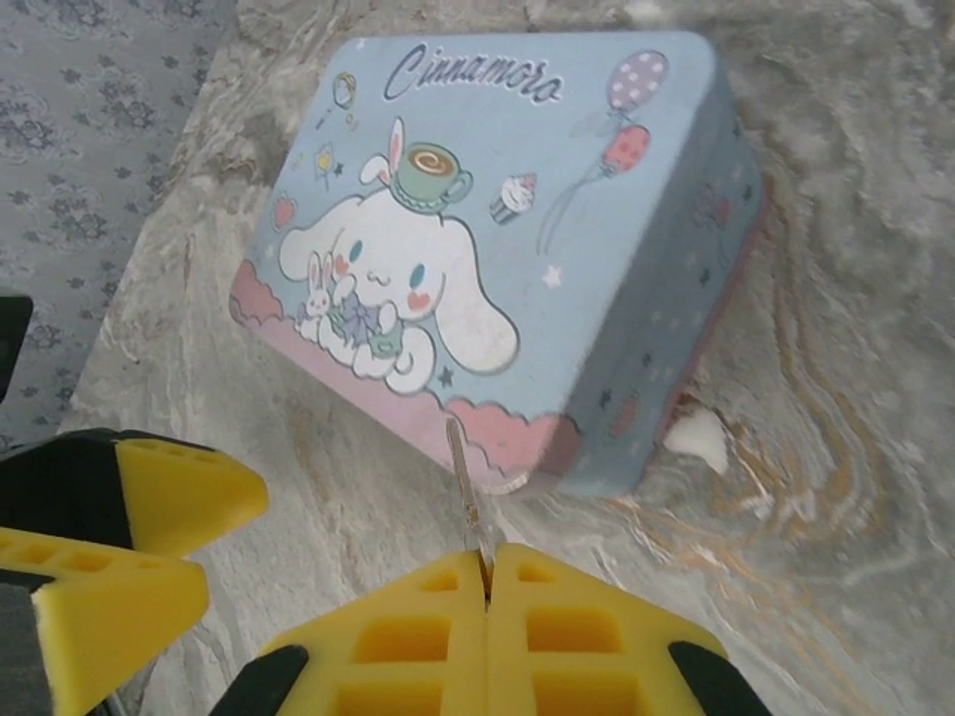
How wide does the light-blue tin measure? Roughly 12.8 cm.
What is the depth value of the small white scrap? Roughly 19.4 cm.
